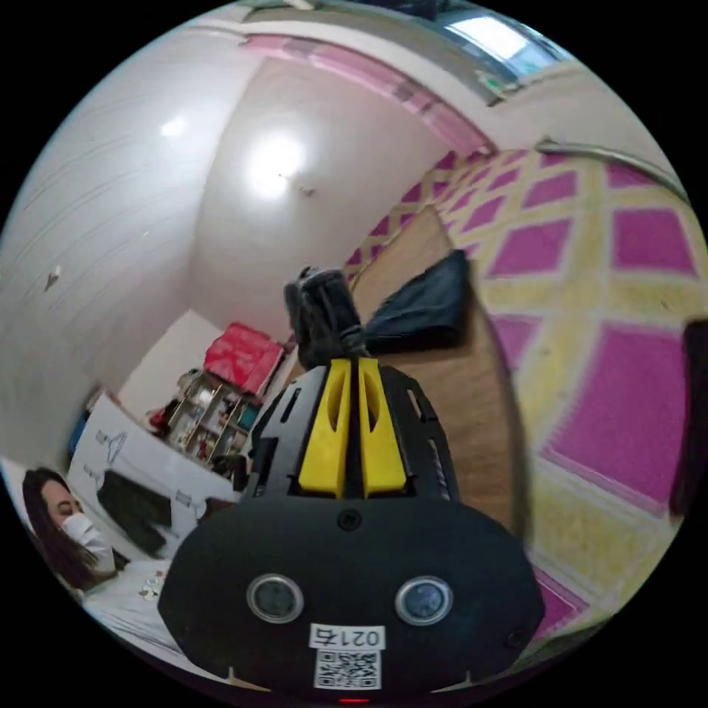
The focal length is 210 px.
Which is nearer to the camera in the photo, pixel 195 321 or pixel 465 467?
pixel 465 467

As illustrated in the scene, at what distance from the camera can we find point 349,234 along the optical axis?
1.948 m

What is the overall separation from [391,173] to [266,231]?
150.3 centimetres

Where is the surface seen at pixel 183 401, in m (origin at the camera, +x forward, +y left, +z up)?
(2.625, 2.721, -0.626)

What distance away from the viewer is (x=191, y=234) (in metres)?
2.104

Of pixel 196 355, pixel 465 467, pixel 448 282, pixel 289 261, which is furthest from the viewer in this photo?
pixel 196 355

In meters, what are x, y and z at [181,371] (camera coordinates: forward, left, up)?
(2.902, 3.027, -0.165)

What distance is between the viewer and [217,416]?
304.0cm

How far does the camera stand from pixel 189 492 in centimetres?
190.5

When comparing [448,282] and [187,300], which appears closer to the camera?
[448,282]

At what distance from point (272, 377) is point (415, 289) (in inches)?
126.58

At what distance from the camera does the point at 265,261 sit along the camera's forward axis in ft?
7.771

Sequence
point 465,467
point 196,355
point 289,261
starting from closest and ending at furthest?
point 465,467 → point 289,261 → point 196,355

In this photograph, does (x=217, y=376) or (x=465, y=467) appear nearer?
(x=465, y=467)

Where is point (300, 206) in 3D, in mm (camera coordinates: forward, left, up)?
(1773, 567, 1582)

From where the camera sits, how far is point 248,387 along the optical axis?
3.110 metres

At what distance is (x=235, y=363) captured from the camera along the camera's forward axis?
10.318 feet

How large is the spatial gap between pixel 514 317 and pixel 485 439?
0.247 metres

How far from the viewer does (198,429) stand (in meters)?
2.751

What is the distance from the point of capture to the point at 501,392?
0.259 meters

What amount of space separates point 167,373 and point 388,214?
401.8cm

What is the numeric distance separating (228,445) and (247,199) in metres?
3.493

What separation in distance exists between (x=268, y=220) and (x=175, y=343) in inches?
111.42
